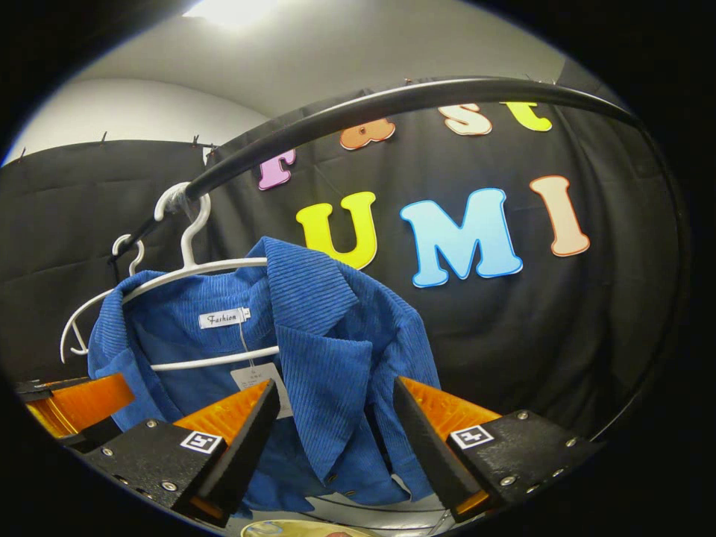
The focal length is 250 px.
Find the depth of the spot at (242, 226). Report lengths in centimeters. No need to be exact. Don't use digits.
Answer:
ninety-six centimetres
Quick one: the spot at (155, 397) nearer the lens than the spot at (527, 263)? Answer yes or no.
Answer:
yes
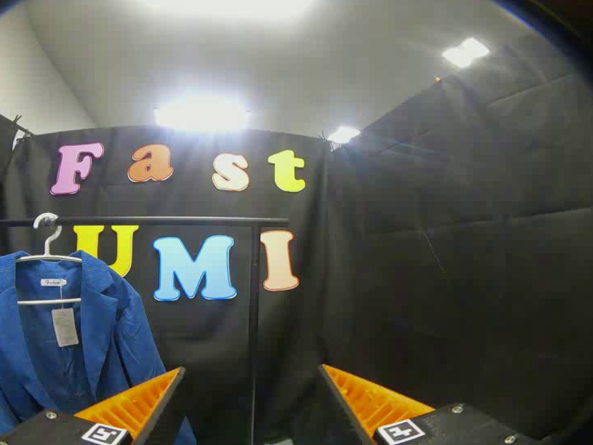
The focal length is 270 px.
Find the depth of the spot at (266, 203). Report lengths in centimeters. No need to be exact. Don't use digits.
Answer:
one hundred twenty-one centimetres
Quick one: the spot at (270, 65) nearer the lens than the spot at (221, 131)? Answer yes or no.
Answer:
no
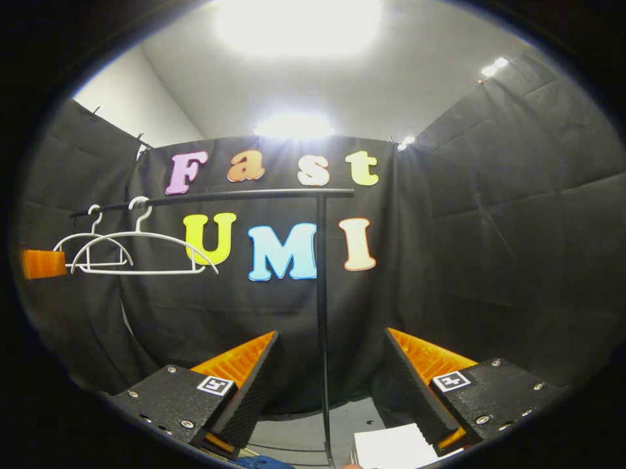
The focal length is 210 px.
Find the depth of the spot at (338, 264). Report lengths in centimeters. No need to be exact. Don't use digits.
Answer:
ninety-nine centimetres
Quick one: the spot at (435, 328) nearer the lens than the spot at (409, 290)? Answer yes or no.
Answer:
yes
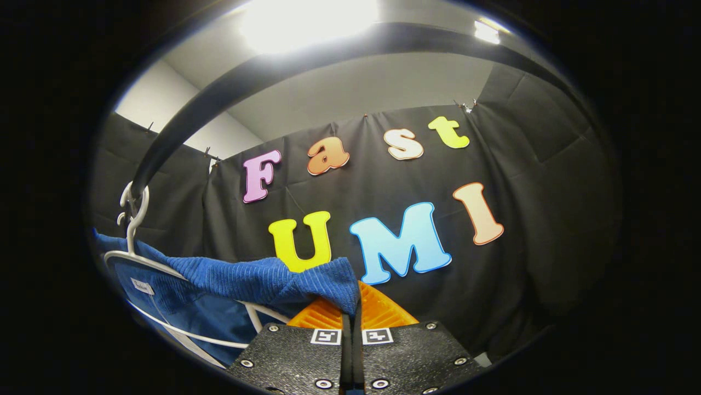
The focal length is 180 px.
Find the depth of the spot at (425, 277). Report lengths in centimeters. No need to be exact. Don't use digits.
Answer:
fifty-four centimetres
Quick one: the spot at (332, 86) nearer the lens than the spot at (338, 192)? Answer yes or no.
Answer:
no
